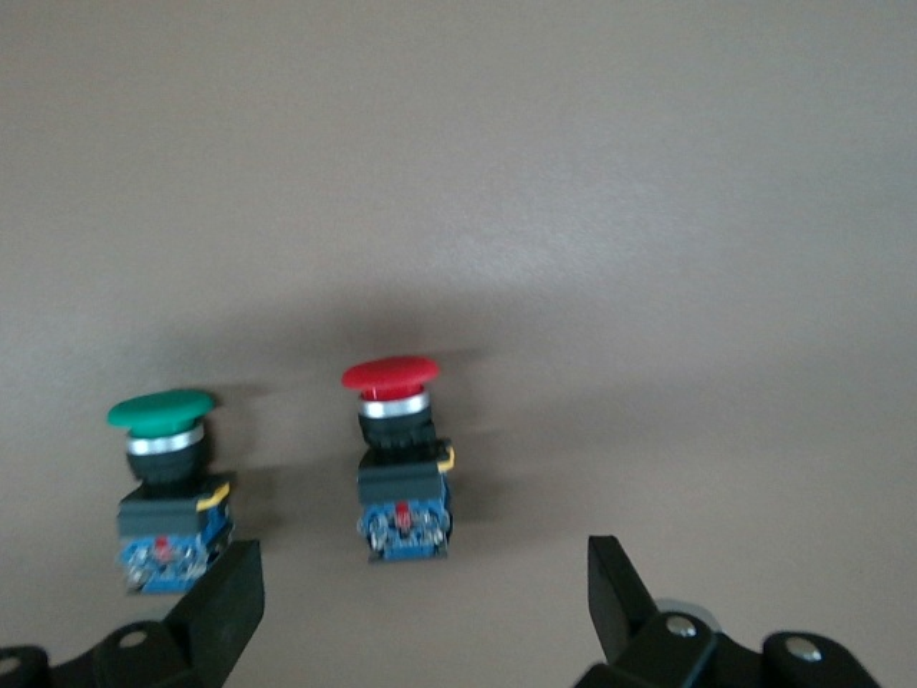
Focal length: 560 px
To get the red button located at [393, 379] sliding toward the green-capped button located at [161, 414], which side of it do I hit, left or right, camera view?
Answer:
right
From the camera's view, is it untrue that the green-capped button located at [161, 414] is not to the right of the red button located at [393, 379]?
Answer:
no
